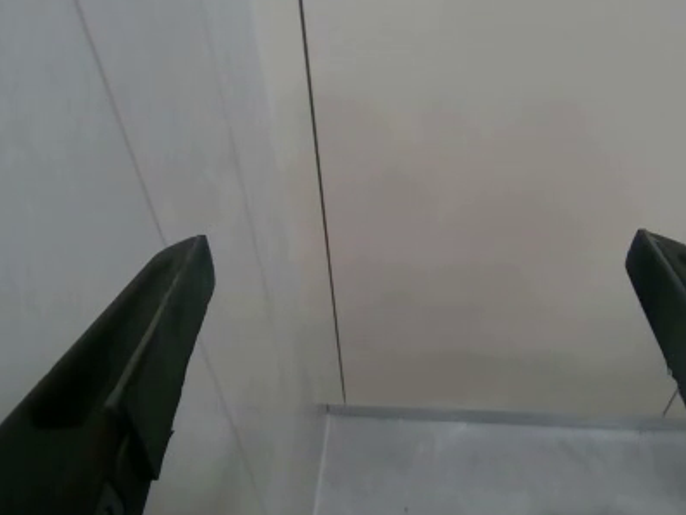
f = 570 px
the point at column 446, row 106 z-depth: 49.7 cm
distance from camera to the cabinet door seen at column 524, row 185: 54.1 cm
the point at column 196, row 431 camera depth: 34.1 cm
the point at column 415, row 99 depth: 49.5 cm
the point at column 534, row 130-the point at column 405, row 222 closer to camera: the point at column 534, row 130
